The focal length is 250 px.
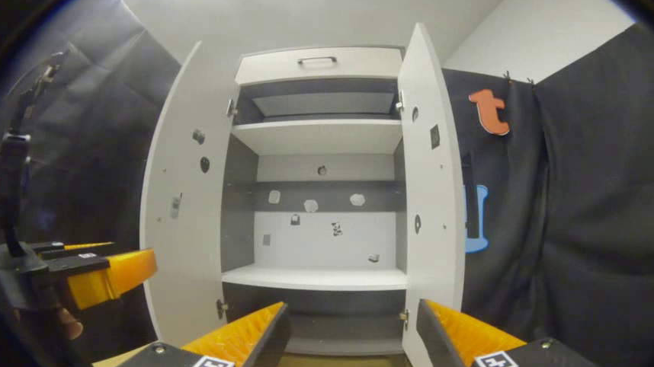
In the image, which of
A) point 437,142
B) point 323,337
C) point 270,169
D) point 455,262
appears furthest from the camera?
point 270,169

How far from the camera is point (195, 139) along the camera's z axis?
42.7cm

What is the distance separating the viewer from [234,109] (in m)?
0.606

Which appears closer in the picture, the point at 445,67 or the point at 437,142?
the point at 437,142

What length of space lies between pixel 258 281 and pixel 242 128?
0.440 meters

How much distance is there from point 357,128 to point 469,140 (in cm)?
58.5

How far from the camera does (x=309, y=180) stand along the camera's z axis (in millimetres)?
865

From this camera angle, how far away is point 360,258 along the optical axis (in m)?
0.789

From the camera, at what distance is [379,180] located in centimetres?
83.7

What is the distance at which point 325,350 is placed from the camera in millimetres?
468

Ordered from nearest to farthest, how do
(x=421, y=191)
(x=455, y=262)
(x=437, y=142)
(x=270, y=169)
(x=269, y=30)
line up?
(x=455, y=262)
(x=437, y=142)
(x=421, y=191)
(x=270, y=169)
(x=269, y=30)

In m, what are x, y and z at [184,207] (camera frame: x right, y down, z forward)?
(-0.264, 0.043, 0.392)

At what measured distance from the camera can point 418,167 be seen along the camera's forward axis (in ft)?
1.511

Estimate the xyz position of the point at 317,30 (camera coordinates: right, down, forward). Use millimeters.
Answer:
(-133, -1632, 1871)

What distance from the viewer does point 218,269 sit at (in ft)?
1.661

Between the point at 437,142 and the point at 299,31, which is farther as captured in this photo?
the point at 299,31

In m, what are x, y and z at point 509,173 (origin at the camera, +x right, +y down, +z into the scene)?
(0.776, -0.067, 0.836)

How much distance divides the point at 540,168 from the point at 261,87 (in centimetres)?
116.9

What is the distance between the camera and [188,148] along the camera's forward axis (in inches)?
15.91

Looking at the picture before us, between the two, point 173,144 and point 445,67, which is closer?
point 173,144

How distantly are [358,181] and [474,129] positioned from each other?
59.0cm

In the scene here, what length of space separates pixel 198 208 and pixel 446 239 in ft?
1.479

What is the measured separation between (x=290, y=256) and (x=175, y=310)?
0.529m
